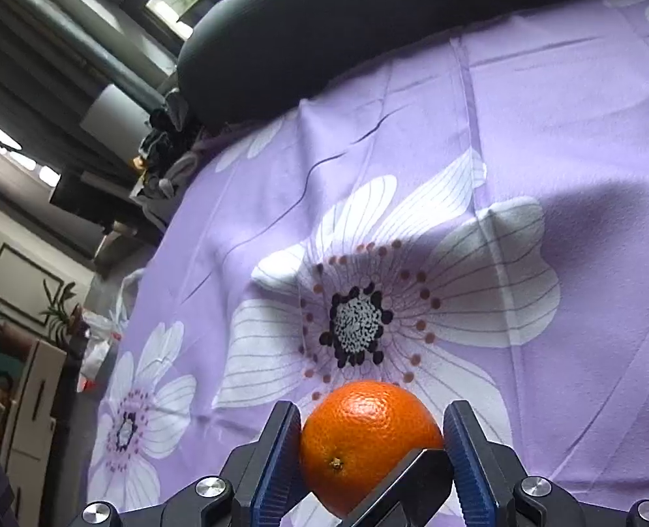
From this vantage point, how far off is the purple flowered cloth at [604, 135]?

approx. 201 millimeters

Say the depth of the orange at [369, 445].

approx. 99 millimeters

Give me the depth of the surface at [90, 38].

approx. 972 millimeters

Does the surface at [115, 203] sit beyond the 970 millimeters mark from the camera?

yes

